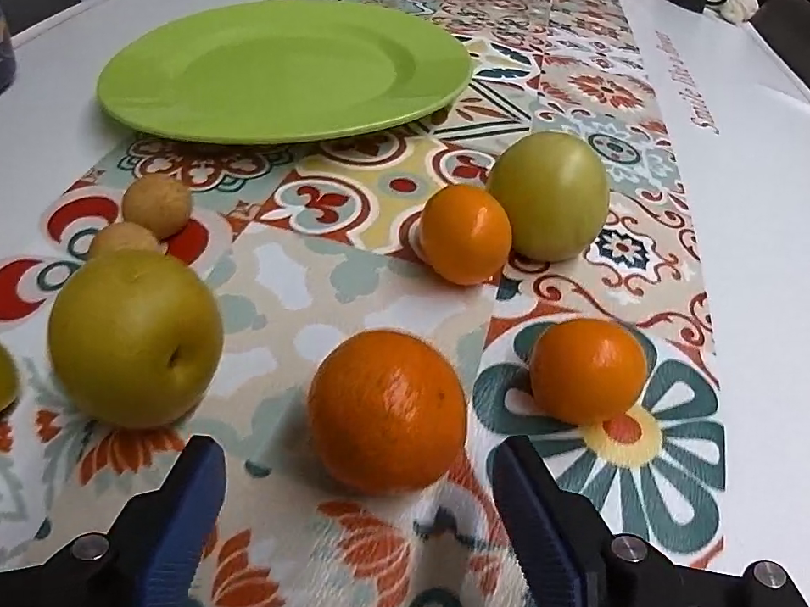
To push the green apple seen at 136,333 away from the small orange seen at 386,398, which side of the green apple seen at 136,333 does my hand go on, left or right, from the camera's view?

Right

A hand reaching in from which edge of the photo is more likely to knock the green plate seen at 273,69, left or right?

Left

To slide the green apple seen at 136,333 toward the small orange seen at 386,398, which way do I push it, right or left, from the camera's view?

Right

